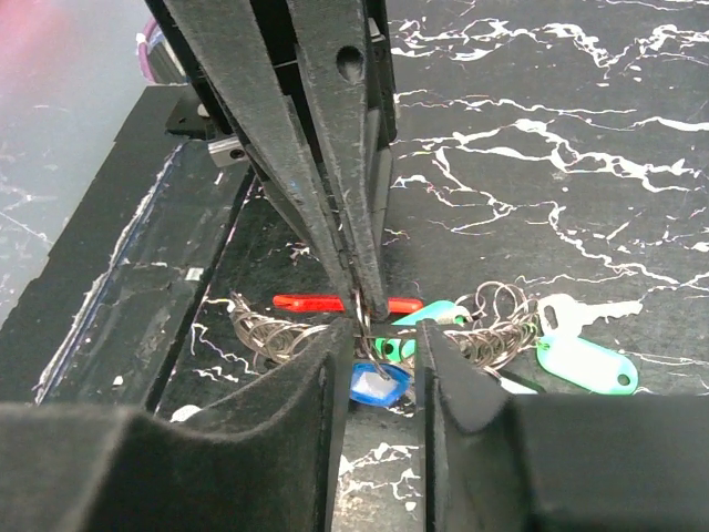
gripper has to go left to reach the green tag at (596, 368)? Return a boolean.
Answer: false
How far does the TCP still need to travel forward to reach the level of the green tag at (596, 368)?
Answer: The green tag at (596, 368) is 3.2 cm ahead.
